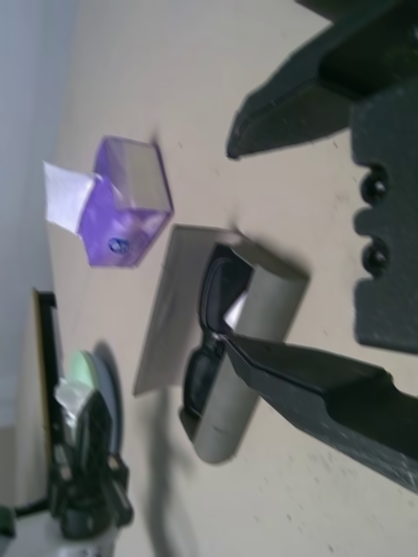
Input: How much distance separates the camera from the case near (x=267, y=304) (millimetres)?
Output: 201mm
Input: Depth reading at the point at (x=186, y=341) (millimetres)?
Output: 307mm
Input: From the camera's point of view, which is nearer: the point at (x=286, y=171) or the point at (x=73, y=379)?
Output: the point at (x=286, y=171)
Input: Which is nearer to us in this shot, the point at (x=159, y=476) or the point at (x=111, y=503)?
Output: the point at (x=111, y=503)
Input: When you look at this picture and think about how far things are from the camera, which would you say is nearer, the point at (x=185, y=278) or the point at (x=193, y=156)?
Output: the point at (x=185, y=278)
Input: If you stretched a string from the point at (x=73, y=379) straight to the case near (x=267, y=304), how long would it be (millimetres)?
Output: 497mm
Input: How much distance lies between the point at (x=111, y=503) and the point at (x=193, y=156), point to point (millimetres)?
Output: 313mm
